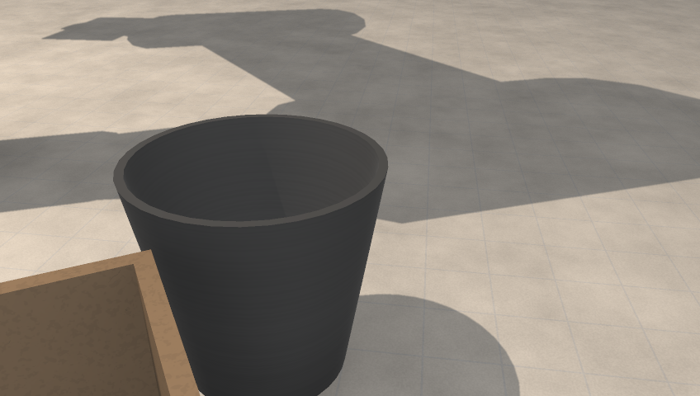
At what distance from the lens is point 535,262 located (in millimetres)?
289

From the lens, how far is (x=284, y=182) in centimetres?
23.6

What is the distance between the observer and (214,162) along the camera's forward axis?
22.7 cm

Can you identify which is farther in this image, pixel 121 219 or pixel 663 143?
pixel 663 143

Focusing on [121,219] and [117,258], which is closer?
[117,258]

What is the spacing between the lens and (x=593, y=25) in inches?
32.72

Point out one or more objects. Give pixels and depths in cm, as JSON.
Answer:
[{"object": "cup", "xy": [257, 273], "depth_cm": 16.3}]

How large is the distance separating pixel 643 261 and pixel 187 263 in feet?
0.76

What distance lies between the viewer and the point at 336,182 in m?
0.23

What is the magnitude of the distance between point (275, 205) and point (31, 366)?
0.11 metres

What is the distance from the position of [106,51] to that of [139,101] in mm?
196

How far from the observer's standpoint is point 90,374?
0.527 feet

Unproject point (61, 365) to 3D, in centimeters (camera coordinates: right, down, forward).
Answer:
(-7.8, 4.5, 15.5)

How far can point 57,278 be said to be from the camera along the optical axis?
0.15 metres

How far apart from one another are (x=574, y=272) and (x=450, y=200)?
88 millimetres

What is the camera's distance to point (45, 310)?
0.15 metres

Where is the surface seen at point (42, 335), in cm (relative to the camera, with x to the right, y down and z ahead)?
(-7.9, 3.6, 14.9)

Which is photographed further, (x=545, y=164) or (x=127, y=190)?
(x=545, y=164)
